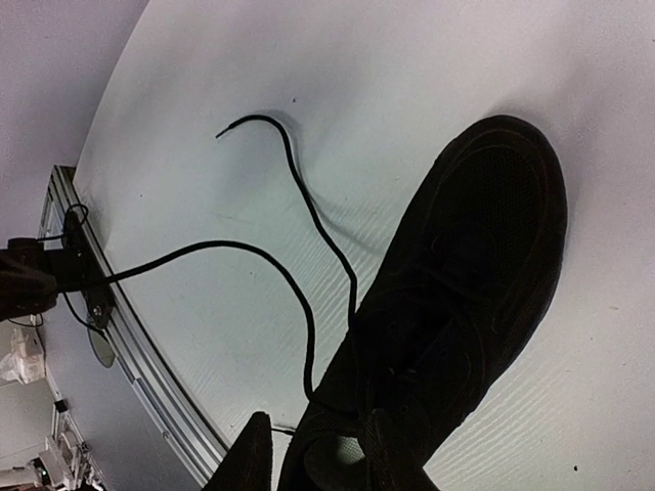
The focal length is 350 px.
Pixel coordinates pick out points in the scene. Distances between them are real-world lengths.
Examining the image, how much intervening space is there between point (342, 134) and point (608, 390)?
265 mm

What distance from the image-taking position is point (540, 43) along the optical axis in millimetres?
174

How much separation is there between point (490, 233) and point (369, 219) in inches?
4.36

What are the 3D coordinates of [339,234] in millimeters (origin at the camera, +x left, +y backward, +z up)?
(-14, -260, 9)

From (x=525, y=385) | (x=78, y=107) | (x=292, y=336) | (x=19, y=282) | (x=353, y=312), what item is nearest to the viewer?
(x=19, y=282)

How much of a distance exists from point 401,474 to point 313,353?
22.0 cm

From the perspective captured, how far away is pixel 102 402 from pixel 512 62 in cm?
70.8

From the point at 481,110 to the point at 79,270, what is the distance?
1.723 ft

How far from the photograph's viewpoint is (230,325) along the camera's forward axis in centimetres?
32.4

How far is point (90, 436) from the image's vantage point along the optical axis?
0.564 m

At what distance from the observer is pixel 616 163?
0.160m

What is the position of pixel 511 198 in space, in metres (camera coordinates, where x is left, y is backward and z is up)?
(-0.086, -0.143, 0.021)

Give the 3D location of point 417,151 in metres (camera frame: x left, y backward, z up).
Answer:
(-0.065, -0.226, 0.064)

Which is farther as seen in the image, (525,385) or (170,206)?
(170,206)

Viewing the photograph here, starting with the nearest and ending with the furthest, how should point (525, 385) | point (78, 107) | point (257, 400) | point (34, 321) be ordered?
point (525, 385), point (257, 400), point (78, 107), point (34, 321)

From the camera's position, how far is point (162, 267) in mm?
373

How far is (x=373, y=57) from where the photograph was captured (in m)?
0.235

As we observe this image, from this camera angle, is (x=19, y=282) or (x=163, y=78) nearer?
(x=19, y=282)

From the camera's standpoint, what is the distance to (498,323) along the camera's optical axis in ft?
0.489

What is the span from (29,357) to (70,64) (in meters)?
0.675

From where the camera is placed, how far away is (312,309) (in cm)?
27.6

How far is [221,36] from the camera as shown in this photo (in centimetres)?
30.9

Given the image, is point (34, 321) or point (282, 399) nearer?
point (282, 399)
